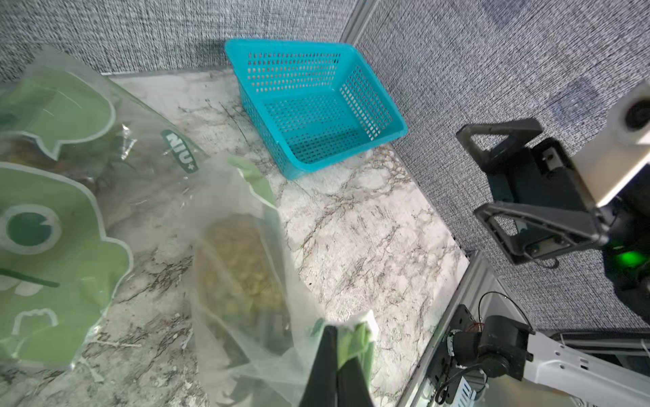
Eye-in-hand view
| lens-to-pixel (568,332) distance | 616 mm. |
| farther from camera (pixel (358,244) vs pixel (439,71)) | Pixel (439,71). |
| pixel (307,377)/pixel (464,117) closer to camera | Pixel (307,377). |
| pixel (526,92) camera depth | 488 mm. |
